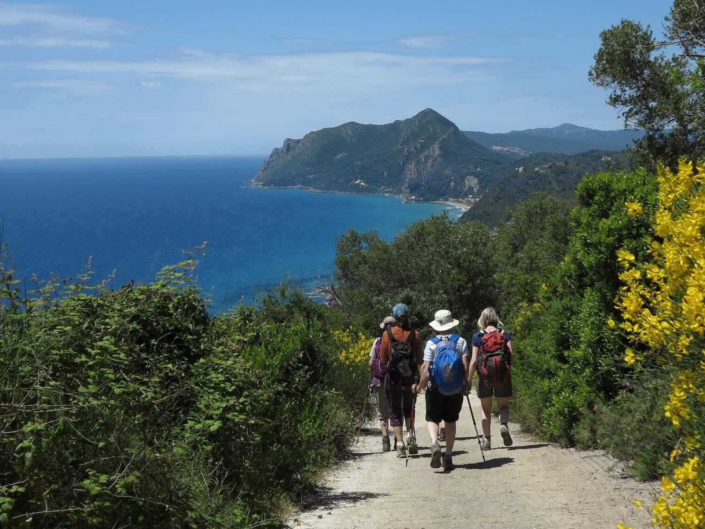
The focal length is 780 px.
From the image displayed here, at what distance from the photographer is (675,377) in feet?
14.6

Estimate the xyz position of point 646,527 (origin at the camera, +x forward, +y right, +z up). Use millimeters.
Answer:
(6022, 2251, -2007)

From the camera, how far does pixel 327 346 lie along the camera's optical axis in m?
11.9

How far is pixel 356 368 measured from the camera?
44.7ft

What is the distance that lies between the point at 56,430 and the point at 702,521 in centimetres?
311

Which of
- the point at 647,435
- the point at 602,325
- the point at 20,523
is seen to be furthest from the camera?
the point at 602,325

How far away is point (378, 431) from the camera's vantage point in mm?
12807

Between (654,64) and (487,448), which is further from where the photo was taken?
(654,64)

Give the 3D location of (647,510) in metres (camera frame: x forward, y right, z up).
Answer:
(6.27, 2.36, -1.95)

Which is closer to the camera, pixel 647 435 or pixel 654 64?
pixel 647 435

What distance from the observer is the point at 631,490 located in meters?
7.14

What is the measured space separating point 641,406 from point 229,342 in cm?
417

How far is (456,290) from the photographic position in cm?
4204

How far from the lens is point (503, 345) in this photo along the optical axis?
9736 millimetres

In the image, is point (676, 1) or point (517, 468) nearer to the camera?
point (517, 468)

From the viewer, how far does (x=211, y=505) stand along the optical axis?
5.22 m

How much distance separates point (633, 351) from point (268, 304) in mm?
11830

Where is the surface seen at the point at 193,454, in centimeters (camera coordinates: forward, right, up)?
(567, -112, -133)

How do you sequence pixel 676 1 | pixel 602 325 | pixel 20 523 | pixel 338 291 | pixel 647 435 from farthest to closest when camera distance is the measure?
pixel 338 291, pixel 676 1, pixel 602 325, pixel 647 435, pixel 20 523

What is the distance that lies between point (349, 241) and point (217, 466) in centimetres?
4802

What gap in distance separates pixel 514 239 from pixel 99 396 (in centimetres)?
4489

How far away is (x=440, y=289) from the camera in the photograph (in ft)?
139

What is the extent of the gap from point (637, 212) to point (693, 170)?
1.01 metres
